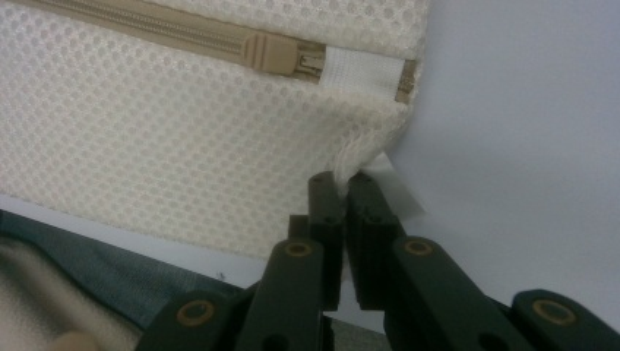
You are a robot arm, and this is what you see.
- the surface at (522, 57) vs the fabric at (148, 132) closest: the surface at (522, 57)
- nearer item, the surface at (104, 206) vs the surface at (486, 176): the surface at (486, 176)
- the surface at (363, 22) camera depth: 11.0 centimetres
- point-to-point distance the surface at (363, 22)–the fabric at (148, 132): 9.5 centimetres
- the surface at (461, 234) camera distance: 12.1 centimetres
- line length the surface at (461, 234) to the surface at (382, 103): 5.8 centimetres
- estimated 3D distance, the surface at (486, 176) to the surface at (184, 155): 10.9 centimetres
- camera range to the surface at (184, 155): 11.5 centimetres
